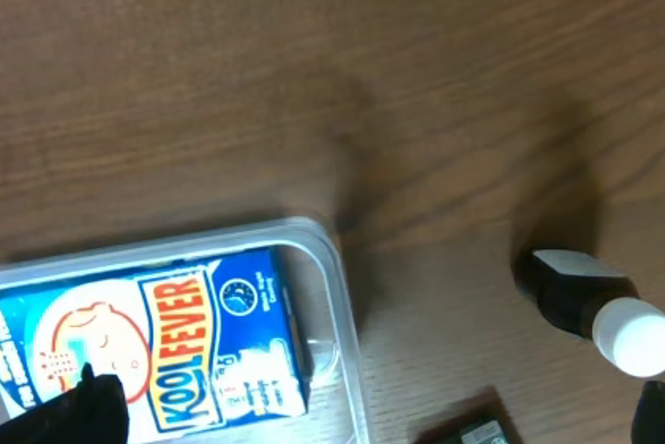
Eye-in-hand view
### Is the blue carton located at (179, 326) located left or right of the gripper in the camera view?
left

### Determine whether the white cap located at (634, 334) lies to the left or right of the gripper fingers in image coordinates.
right

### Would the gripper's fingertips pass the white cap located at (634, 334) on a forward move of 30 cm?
yes

